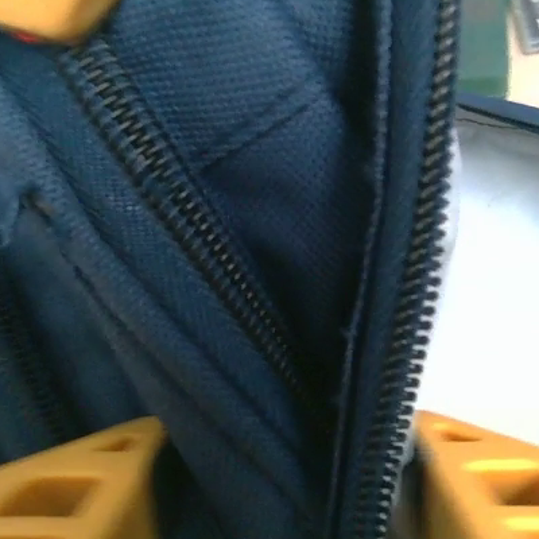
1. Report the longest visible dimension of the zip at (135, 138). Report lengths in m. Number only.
0.064
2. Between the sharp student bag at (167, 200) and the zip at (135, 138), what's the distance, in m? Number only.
0.009
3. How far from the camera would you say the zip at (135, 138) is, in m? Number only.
0.063
